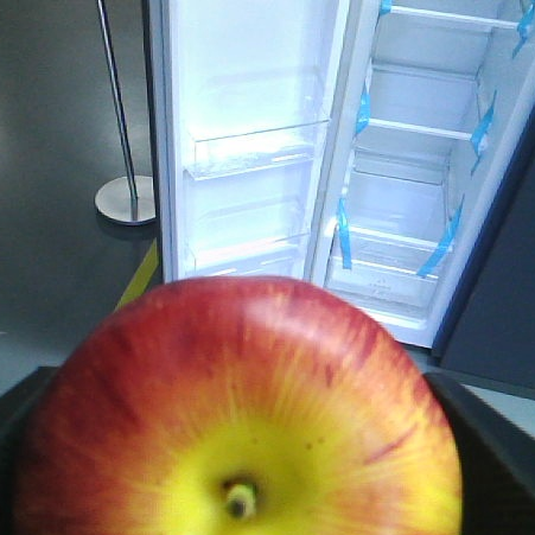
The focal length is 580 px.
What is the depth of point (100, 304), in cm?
174.7
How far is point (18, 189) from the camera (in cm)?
215.3
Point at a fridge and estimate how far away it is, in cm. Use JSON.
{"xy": [337, 139], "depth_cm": 121.7}
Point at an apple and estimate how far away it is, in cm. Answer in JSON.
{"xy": [237, 424], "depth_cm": 8.5}
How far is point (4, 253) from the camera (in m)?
1.899
